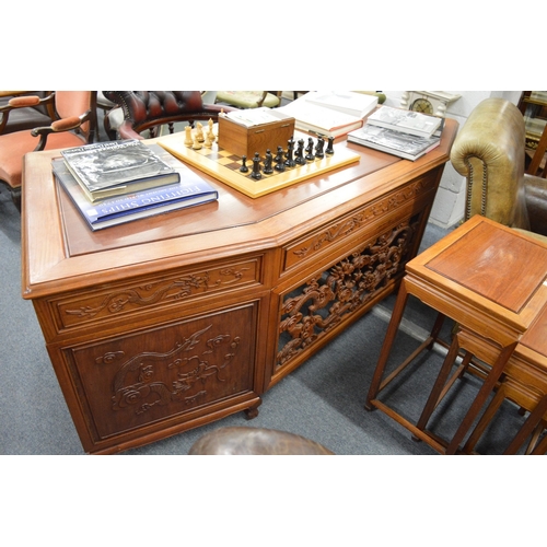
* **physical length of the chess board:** 0.59 meters.
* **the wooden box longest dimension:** 0.22 meters.
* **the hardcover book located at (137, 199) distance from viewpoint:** 1.44 meters.
